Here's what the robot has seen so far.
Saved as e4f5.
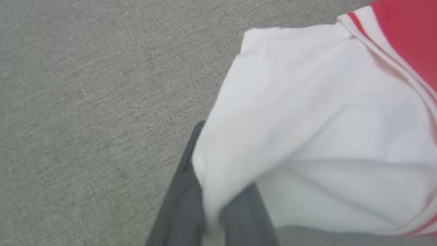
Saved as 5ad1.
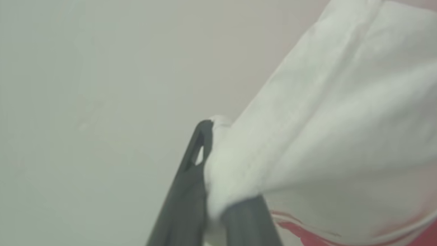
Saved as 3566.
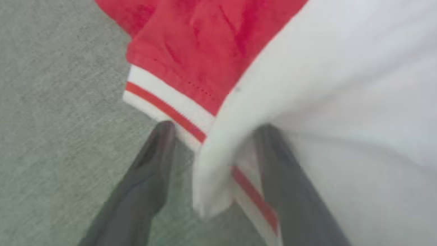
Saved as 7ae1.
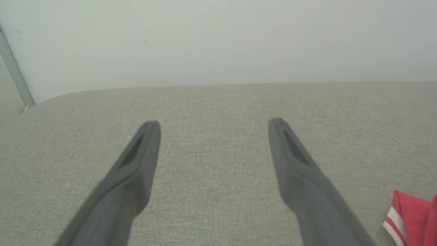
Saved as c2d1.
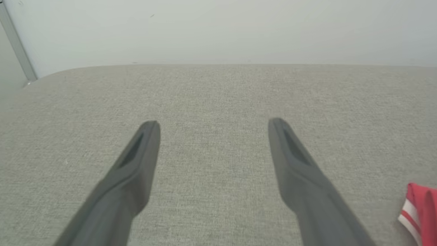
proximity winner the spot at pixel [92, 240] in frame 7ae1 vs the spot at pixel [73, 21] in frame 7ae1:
The spot at pixel [92, 240] in frame 7ae1
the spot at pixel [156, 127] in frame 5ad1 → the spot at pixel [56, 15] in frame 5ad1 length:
0.17 meters
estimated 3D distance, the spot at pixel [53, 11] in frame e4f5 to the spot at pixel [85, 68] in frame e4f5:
0.07 meters
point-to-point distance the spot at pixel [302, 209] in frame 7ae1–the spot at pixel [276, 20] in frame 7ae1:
0.58 meters
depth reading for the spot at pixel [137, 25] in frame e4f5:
0.20 meters
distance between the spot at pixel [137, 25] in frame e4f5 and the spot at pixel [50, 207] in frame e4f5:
0.13 meters
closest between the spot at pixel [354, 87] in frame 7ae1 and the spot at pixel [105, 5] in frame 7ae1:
The spot at pixel [354, 87] in frame 7ae1
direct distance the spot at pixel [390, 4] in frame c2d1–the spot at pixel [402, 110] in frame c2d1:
0.35 meters
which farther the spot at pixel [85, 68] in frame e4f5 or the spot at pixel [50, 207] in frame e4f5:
The spot at pixel [85, 68] in frame e4f5
